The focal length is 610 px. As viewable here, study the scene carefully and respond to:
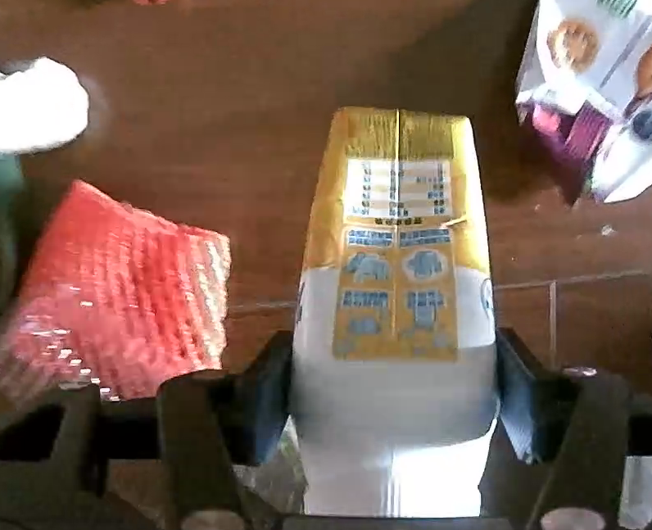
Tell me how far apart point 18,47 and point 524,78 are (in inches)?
9.16

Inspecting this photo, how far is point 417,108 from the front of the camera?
0.855 ft

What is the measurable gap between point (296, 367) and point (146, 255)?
0.15 metres

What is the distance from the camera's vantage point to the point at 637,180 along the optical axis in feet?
0.80

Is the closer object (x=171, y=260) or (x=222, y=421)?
(x=222, y=421)

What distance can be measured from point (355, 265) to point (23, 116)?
16.6cm

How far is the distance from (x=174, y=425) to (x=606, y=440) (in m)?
0.06

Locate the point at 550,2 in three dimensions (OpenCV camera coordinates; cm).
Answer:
(10.1, -12.0, 24.9)

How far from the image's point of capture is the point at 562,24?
0.814 feet

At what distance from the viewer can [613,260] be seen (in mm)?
278

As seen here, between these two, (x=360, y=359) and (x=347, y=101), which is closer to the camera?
(x=360, y=359)

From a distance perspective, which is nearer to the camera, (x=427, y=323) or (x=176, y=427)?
(x=176, y=427)

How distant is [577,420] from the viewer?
0.08 metres

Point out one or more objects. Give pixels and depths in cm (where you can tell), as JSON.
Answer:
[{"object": "red mesh net", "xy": [129, 292]}, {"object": "white cookie bag", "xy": [646, 61], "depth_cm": 24.2}]

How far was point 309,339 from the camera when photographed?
121 mm

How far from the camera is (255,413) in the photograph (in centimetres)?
10.0

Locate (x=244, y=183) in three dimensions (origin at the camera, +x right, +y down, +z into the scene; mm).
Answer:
(-35, -35, 262)

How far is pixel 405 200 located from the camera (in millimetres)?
138
